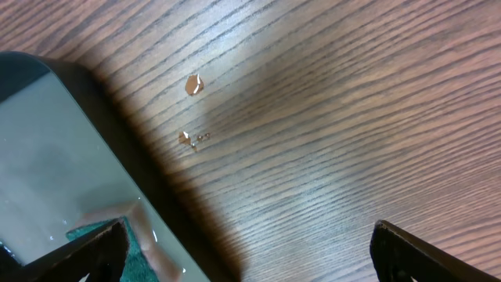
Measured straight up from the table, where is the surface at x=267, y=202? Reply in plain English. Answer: Relative to the table, the height of the surface at x=267, y=202 is 0.0cm.
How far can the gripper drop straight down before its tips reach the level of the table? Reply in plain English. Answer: The fingertips are 10.6cm off the table.
